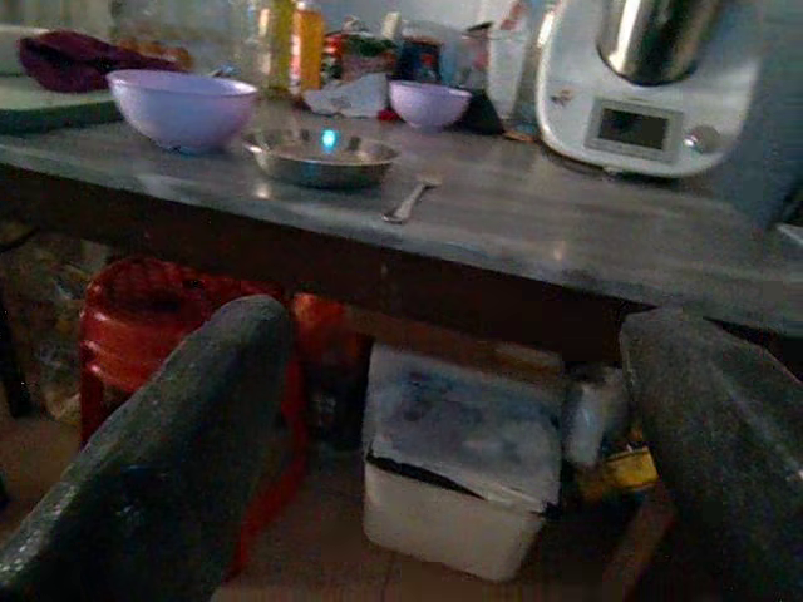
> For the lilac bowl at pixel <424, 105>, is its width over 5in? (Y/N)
N
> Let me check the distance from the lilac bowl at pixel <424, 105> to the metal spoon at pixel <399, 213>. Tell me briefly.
I get 18.1in.
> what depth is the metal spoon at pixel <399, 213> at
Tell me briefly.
Its depth is about 17.3in.
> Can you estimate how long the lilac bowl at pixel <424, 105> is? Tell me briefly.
4.9in.
